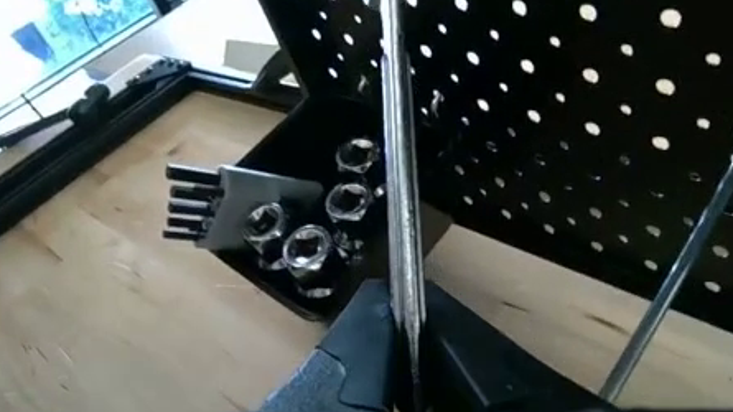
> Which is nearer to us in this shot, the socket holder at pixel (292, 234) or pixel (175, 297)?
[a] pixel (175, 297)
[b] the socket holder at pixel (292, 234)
b
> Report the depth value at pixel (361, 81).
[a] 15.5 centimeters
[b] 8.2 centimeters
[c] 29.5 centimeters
c
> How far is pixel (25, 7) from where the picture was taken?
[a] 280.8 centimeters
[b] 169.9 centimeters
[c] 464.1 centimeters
a
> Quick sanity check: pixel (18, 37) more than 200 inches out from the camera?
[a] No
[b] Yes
a
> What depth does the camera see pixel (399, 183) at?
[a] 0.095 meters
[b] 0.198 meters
a
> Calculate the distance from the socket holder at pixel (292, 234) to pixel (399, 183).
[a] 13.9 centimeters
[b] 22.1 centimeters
a
